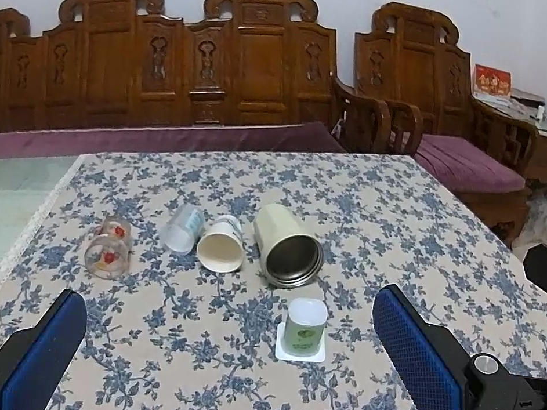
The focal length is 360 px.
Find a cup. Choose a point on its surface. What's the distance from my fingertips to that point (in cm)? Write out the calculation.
Where the fingertips would meet: at (230, 283), depth ≈ 13.1 cm
Cup: at (219, 250), depth ≈ 53.9 cm
Ahead = object depth - fingertip depth = 53.9 - 13.1 = 40.8 cm
Right of the fingertips ≈ -1.7 cm
Down from the fingertips ≈ 5.7 cm
Straight-line distance = √(ahead² + right² + down²) = √(40.8² + (-1.7)² + 5.7²) = 41.2 cm
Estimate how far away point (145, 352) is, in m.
0.40
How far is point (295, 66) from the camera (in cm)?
155.8
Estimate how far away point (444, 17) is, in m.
1.46
